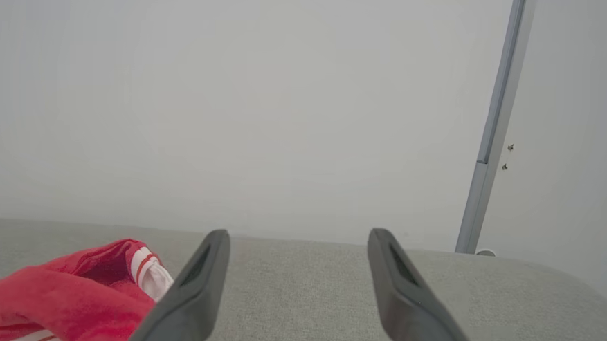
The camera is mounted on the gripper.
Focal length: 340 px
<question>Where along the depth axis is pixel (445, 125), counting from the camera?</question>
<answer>60 cm</answer>
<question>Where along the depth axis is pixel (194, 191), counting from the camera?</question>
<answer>64 cm</answer>
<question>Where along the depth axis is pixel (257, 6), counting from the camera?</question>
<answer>55 cm</answer>
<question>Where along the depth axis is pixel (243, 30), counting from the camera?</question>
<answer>56 cm</answer>
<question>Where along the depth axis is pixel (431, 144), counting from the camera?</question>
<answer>61 cm</answer>
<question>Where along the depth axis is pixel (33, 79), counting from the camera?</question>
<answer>59 cm</answer>
